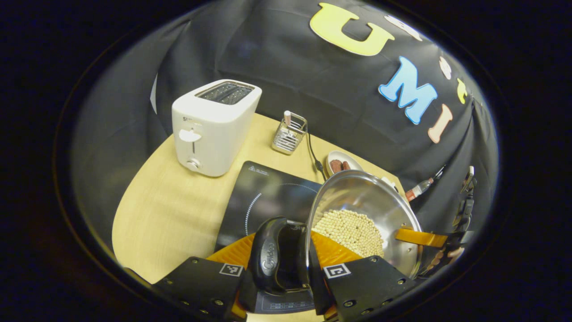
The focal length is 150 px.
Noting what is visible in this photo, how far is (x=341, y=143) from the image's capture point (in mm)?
623

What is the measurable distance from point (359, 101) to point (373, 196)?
0.430m

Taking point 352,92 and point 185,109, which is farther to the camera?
point 352,92

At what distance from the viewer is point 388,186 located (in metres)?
0.237

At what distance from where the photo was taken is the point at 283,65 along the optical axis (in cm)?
37.8

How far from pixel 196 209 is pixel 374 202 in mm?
344

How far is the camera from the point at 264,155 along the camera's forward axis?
37.4cm

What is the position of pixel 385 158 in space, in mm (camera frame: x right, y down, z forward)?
(571, -37, 671)

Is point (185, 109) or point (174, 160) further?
point (174, 160)

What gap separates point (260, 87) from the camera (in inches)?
17.65

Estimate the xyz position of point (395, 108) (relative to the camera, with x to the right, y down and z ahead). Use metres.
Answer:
(0.486, -0.281, 0.448)

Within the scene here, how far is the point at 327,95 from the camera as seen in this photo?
0.459 m

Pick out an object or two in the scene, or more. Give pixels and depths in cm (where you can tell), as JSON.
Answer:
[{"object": "black side handle", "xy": [271, 255], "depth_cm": 8.5}, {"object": "induction cooktop", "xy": [263, 197]}]

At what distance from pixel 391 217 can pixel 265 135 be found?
0.436m

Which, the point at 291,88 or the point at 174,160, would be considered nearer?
the point at 174,160

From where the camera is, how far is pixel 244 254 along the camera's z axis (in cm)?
8.8

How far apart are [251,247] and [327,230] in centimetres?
13.9

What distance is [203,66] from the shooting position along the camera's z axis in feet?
1.161
